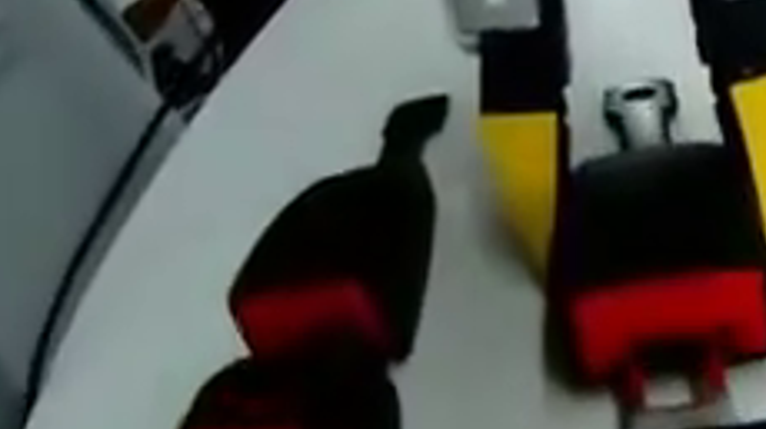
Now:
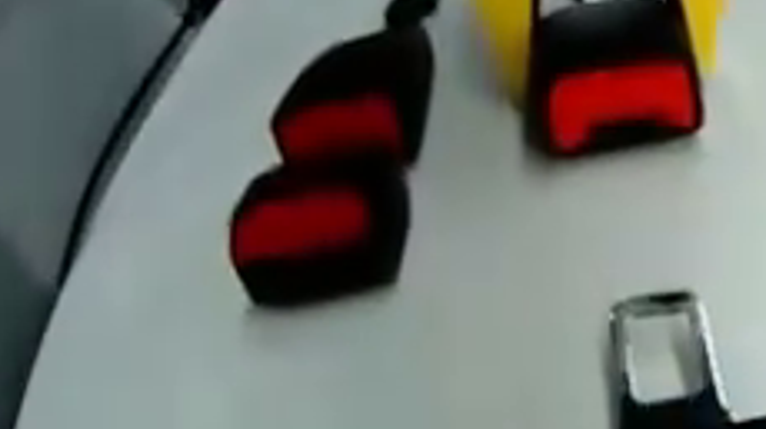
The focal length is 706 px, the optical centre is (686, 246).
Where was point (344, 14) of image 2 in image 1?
[339, 125]
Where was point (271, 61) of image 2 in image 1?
[255, 179]
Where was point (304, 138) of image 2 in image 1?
[268, 327]
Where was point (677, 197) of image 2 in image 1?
out of view
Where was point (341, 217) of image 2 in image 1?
out of view
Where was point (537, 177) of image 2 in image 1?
[561, 392]
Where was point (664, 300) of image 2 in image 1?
out of view
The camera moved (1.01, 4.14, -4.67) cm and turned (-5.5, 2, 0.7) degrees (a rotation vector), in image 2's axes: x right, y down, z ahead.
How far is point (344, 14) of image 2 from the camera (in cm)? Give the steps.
In image 1: (339, 125)
Lens distortion: too large to triangulate
Estimated depth ≈ 33.3 cm
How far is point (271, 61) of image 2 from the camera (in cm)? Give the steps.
In image 1: (255, 179)
Lens distortion: too large to triangulate
Estimated depth ≈ 30.8 cm
